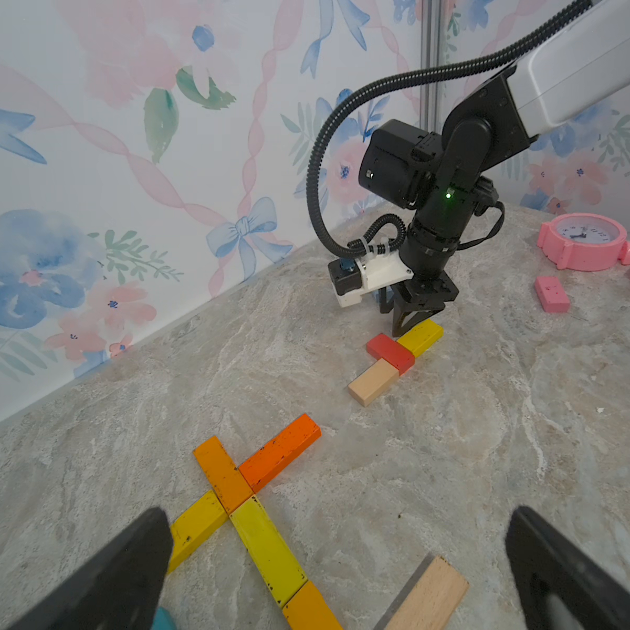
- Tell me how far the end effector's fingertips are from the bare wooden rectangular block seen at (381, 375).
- About 13.4 inches
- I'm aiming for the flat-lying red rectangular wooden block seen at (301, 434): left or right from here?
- Left
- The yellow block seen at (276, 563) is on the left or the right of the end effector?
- Left
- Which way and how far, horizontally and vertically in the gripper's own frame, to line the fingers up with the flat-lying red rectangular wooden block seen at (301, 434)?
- 1.7 inches left, 7.5 inches down
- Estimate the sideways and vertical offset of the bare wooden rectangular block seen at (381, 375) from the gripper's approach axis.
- 1.9 inches right, 6.4 inches down
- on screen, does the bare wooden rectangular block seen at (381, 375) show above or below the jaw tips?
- Above
